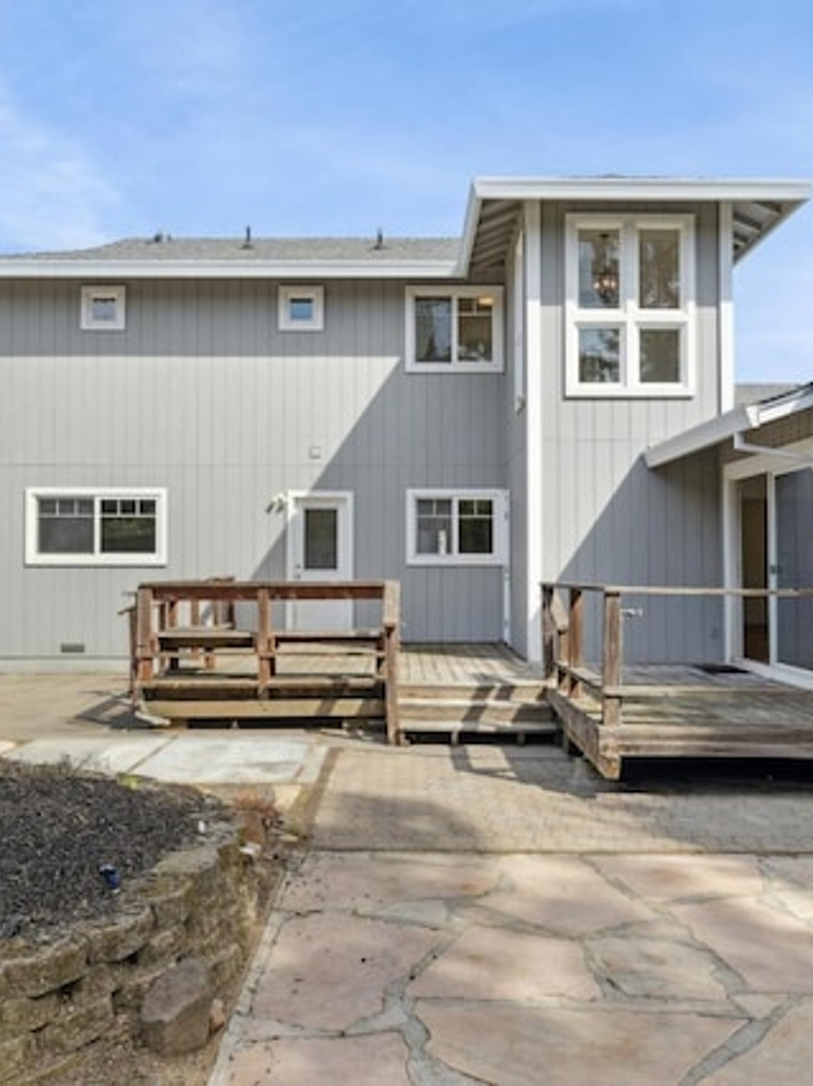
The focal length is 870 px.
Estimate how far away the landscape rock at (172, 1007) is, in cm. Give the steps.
Edges: (179, 962), (179, 1055)
Actual size ≈ 27.3 cm
Size in the image = 1055 - 962 = 93 px
Distance = focal length · actual size / size in the image = 870 · 27.3 / 93 = 255.4 cm
